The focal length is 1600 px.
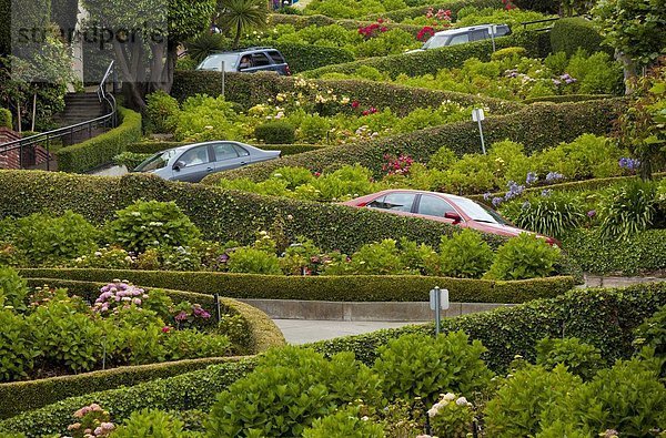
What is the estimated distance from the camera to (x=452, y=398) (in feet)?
42.2

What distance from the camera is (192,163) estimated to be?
3111 centimetres

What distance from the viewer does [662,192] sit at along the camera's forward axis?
949 inches

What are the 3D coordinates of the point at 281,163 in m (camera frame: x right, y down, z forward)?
(-0.94, -1.02, 29.30)

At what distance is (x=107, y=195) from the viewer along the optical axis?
24422mm

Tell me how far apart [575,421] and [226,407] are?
2.63 metres

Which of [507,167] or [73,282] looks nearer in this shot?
[73,282]

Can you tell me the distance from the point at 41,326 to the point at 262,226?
7.38m

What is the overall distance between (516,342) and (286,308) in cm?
561

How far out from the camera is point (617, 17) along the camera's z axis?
29.3 meters

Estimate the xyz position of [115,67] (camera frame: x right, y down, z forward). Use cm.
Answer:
(-568, -398, 4191)

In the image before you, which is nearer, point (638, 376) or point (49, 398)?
point (638, 376)

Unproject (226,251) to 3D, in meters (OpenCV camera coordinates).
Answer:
(-1.50, 0.46, 22.69)

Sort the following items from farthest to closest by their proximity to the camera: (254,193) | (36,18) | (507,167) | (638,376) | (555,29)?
1. (555,29)
2. (36,18)
3. (507,167)
4. (254,193)
5. (638,376)

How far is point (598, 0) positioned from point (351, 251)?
10.2m

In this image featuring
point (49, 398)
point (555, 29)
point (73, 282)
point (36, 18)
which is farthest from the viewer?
point (555, 29)

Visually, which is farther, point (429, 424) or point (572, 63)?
point (572, 63)

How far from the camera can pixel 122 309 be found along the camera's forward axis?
17.6 metres

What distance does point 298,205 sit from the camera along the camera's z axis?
77.2 ft

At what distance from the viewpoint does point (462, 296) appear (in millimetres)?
20219

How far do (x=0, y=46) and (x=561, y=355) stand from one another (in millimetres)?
24490

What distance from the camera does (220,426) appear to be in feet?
40.0

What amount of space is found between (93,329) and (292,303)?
4714 mm
